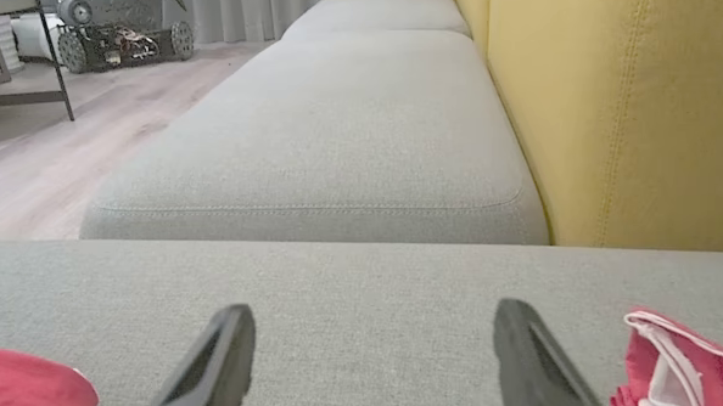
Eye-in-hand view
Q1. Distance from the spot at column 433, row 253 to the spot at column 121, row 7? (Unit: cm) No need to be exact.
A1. Roughly 335 centimeters.

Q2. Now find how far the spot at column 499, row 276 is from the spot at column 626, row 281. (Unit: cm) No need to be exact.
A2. Around 9 centimeters.

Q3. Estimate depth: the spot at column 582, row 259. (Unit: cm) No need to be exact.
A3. That's 46 centimeters.

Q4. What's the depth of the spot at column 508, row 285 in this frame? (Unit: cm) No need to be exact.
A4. Close to 42 centimeters.

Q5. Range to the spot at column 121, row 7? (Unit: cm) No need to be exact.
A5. The spot at column 121, row 7 sits about 335 centimeters away.

